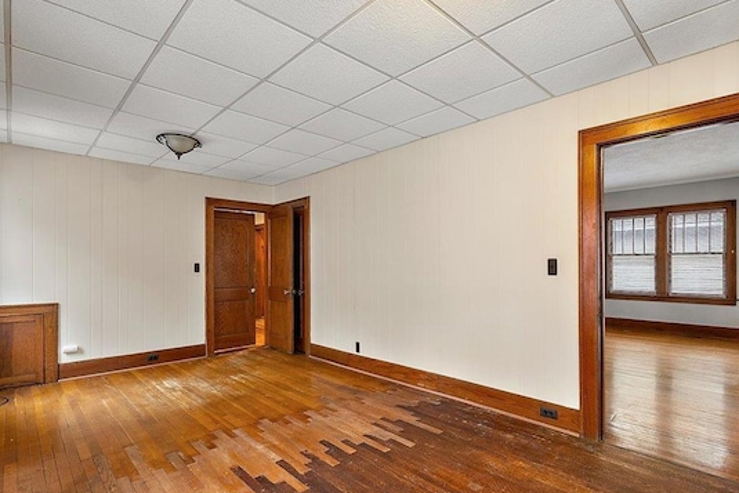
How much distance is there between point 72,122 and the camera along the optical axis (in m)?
3.67

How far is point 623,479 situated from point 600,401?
622mm

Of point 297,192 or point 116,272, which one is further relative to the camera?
point 297,192

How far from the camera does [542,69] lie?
275 centimetres

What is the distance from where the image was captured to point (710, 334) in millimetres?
6929

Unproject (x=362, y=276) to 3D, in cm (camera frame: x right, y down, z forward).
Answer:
(-9, 39, 491)

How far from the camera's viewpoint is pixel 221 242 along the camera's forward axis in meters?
6.16

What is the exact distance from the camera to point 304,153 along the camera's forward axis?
4728 mm

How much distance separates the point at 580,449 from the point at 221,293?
511 centimetres

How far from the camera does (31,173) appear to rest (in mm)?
4470

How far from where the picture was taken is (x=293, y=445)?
111 inches

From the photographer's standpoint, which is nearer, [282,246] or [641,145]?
[641,145]

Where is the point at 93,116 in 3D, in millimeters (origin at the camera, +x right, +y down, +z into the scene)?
(-2460, -1151, 3532)

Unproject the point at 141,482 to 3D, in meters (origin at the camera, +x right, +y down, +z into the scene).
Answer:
(-1.39, 1.44, 2.34)

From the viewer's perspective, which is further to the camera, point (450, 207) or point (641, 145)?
point (641, 145)

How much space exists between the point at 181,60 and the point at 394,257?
2787 millimetres

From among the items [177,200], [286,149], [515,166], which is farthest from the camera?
[177,200]

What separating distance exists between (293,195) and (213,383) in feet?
9.71

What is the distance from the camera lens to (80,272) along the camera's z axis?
4720 mm

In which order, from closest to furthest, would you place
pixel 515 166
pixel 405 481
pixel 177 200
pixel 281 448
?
1. pixel 405 481
2. pixel 281 448
3. pixel 515 166
4. pixel 177 200

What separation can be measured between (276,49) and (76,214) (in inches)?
150

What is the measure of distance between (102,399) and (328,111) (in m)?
3.55

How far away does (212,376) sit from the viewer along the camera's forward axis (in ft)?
15.3
